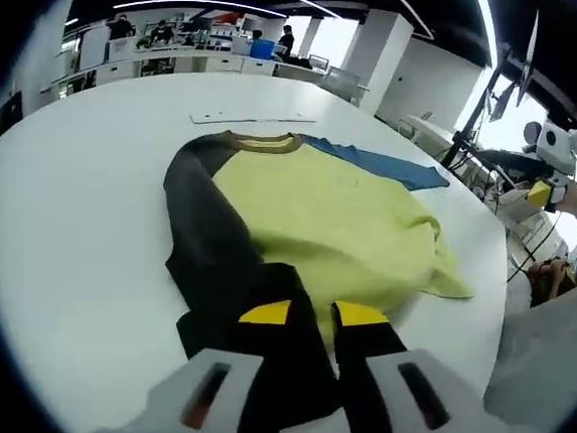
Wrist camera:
**The spot at pixel (238, 230) and the spot at pixel (176, 321): distance, in inches?**
About 3.2 inches.

**The spot at pixel (279, 168) and the spot at pixel (349, 42): distance, in inches?**
About 229.9 inches.

**The spot at pixel (193, 329) and the spot at pixel (235, 96): distance, in inches?**
About 22.1 inches.

**How far away from the viewer does the spot at pixel (423, 57) sit, in inches?**
About 124.8 inches.

